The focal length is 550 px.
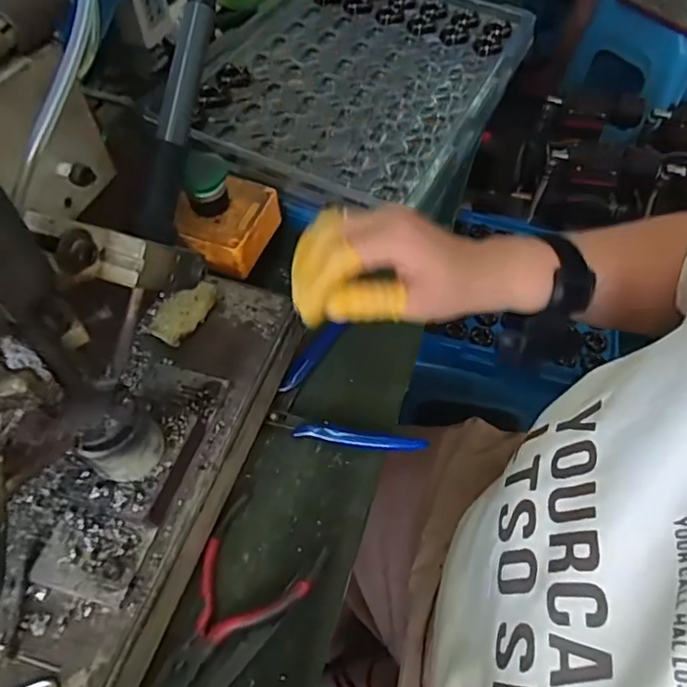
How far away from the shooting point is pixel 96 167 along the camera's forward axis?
237 millimetres

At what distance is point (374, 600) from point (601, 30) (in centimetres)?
131.9

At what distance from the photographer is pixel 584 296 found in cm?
38.6

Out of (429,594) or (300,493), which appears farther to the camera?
(429,594)

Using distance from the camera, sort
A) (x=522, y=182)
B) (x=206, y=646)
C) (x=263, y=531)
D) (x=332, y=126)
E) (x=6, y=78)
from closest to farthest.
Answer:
(x=6, y=78)
(x=206, y=646)
(x=263, y=531)
(x=332, y=126)
(x=522, y=182)

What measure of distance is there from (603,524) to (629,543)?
0.045 feet

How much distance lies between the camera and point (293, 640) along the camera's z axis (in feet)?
1.055

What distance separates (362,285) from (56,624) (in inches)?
9.08

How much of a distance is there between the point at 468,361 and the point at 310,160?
377 millimetres

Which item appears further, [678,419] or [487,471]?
[487,471]

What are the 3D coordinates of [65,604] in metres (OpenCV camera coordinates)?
(-0.136, 0.128, 0.291)

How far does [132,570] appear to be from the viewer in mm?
289

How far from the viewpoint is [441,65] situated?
567 mm

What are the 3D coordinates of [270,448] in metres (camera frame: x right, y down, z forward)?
(-0.048, 0.071, 0.385)

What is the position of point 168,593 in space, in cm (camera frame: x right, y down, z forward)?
(-9.1, 13.3, 30.8)

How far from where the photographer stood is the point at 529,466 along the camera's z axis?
304 mm

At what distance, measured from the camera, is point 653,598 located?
0.219m

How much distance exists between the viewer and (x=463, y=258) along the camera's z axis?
0.360 m

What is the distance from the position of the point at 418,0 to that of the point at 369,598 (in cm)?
66.5

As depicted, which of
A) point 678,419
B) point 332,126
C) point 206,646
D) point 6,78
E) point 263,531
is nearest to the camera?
point 6,78

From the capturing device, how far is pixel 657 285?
1.259 ft

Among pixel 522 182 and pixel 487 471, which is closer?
pixel 487 471

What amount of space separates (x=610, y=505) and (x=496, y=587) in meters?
0.084
